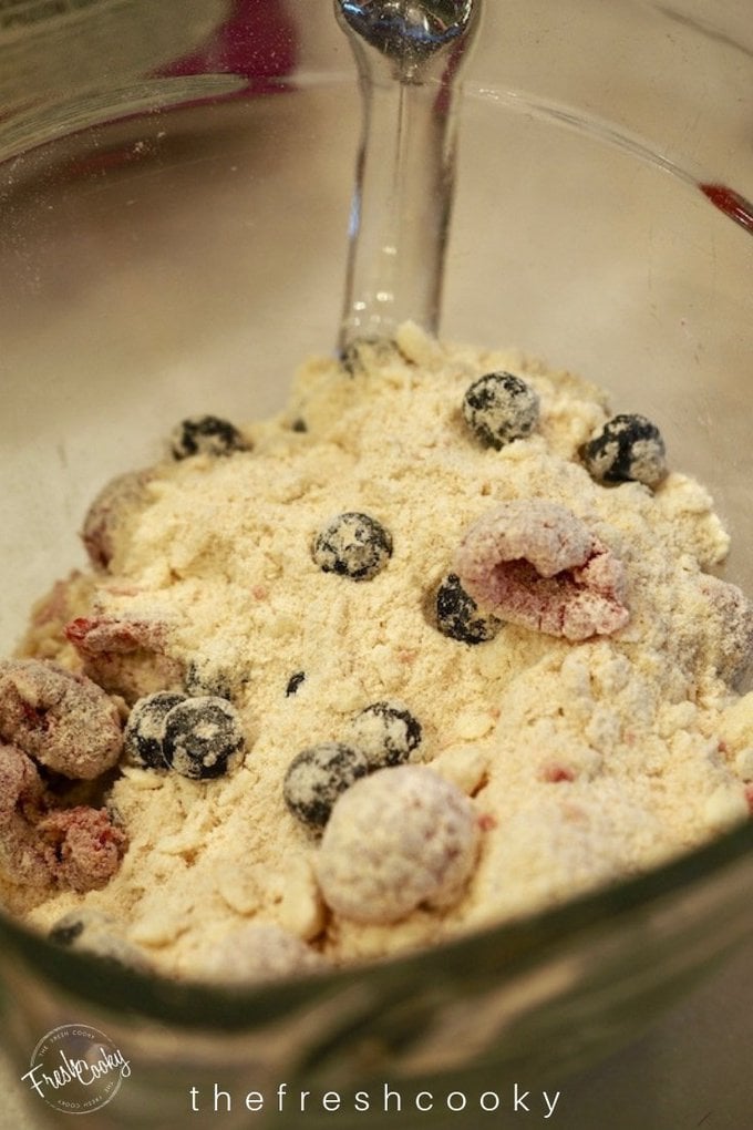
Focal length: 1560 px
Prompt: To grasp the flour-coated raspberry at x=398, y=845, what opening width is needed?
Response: 0.021 m

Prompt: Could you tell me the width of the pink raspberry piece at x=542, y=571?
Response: 0.017 m

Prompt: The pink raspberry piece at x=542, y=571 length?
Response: 0.025 m

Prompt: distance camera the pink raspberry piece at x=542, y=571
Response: 0.210 m

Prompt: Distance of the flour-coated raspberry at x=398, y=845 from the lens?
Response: 0.182 m

